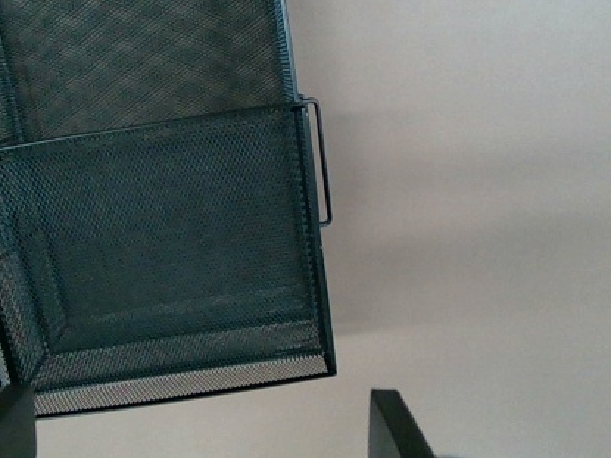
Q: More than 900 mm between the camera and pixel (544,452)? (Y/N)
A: N.
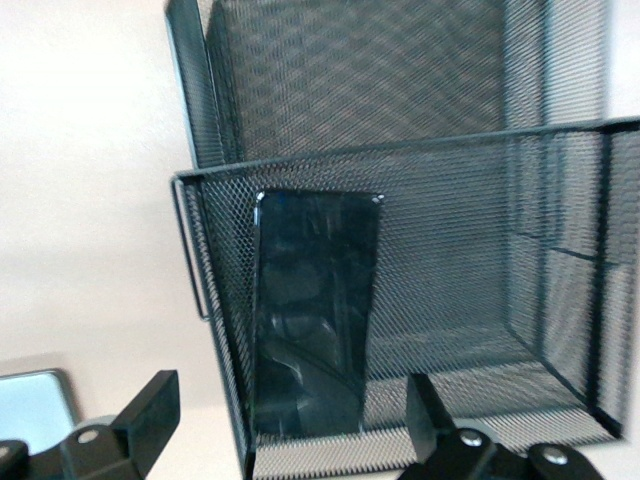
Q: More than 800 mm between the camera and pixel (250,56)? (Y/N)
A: N.
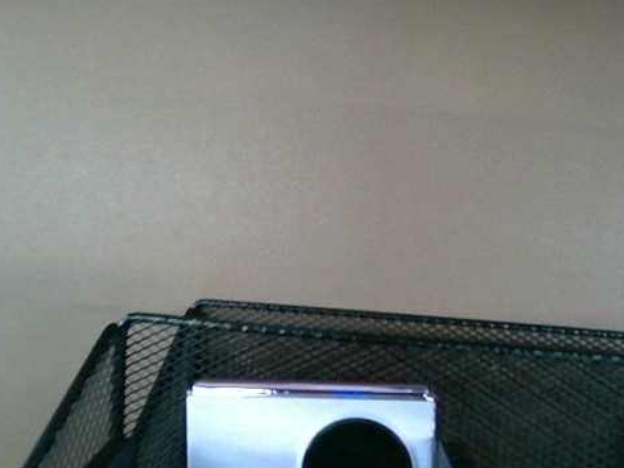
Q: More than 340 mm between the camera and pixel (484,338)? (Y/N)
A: N.
